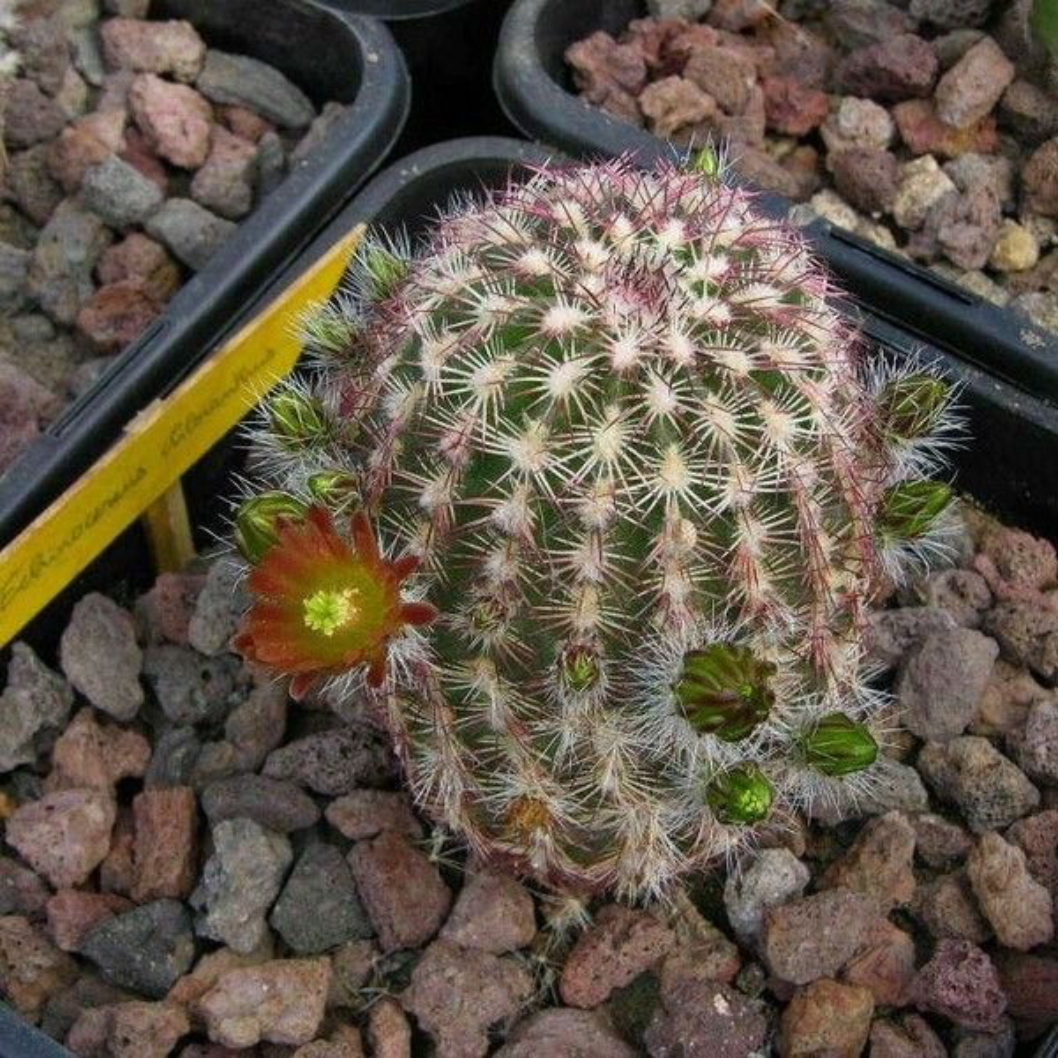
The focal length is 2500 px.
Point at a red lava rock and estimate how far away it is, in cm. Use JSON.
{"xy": [267, 1004], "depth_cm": 29.8}
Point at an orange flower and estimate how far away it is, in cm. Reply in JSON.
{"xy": [327, 602], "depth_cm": 24.9}
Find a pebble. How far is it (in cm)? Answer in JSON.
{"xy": [240, 882], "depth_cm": 30.8}
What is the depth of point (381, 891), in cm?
30.7
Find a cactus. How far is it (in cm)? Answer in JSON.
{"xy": [596, 519], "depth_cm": 25.3}
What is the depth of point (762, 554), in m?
0.261
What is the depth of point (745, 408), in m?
0.259
